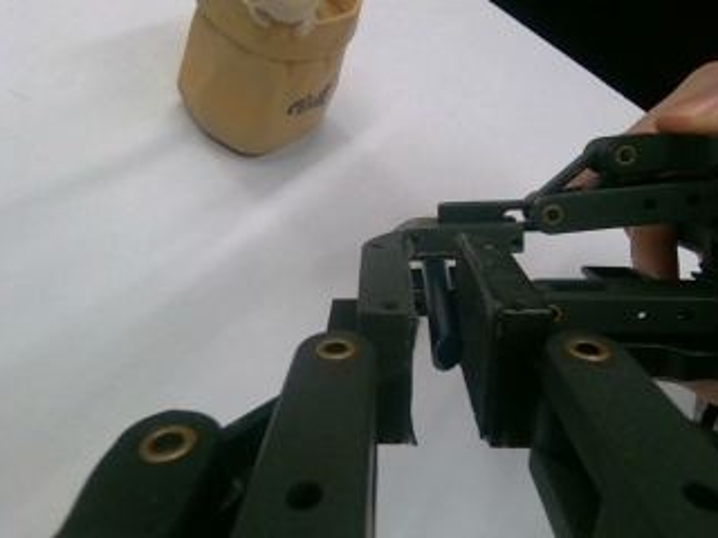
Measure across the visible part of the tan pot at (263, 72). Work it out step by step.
Actual span ≈ 7.9 cm
Edge pixels: (178, 78), (337, 78)
Span in the image = 337 − 178 = 159 px
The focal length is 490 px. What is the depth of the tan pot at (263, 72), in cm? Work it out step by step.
Distance from the camera = focal length × actual span / span in the image = 490 × 7.9 / 159 = 24.3 cm
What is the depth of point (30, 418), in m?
0.164
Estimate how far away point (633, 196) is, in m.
0.131
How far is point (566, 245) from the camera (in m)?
0.319
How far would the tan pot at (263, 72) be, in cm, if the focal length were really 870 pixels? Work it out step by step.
Distance from the camera = focal length × actual span / span in the image = 870 × 7.9 / 159 = 43.2 cm
